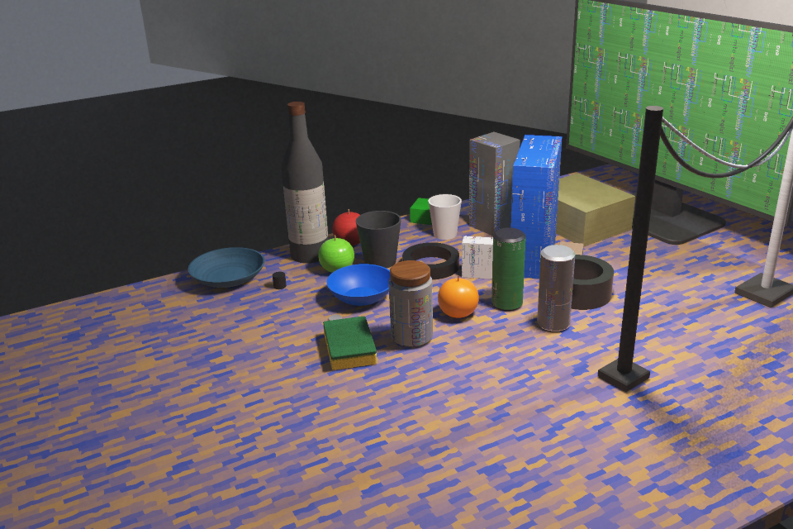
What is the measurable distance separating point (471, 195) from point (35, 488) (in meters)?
0.96

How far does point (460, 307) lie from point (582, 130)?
667mm

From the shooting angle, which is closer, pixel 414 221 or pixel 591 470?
pixel 591 470

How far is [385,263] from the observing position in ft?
4.92

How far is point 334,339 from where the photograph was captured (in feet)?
4.08

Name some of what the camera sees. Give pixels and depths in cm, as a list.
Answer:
- cup [379, 240]: 146.6 cm
- monitor [699, 95]: 149.5 cm

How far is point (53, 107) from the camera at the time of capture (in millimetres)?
5264

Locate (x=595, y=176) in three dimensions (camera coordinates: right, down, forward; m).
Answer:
(0.468, -0.207, 1.885)

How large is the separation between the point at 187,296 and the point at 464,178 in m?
2.57

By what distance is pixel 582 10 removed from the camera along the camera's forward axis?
1672mm

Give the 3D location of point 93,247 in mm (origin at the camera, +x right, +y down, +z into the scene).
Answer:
(-1256, -70, 3322)

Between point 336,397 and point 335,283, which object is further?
point 335,283

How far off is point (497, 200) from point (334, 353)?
0.54 metres

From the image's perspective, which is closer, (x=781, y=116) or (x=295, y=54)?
(x=781, y=116)

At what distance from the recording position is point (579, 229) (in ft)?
5.09

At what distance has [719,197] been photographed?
152.3 cm

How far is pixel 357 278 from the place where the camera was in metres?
1.44

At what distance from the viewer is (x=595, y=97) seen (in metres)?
1.71
